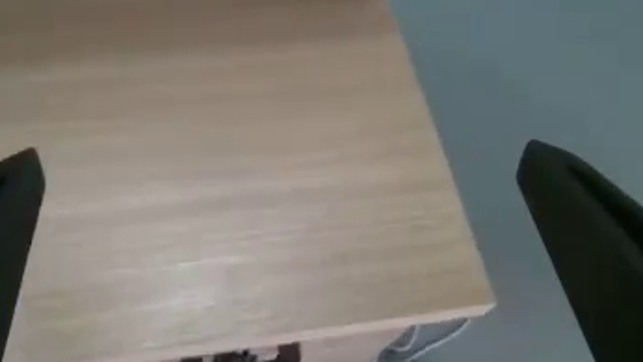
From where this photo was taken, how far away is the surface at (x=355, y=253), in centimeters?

49.4

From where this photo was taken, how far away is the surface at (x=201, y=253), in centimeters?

46.5

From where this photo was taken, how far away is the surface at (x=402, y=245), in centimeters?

50.6

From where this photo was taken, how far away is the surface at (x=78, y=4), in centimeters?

55.7

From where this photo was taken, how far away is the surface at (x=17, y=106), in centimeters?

49.2

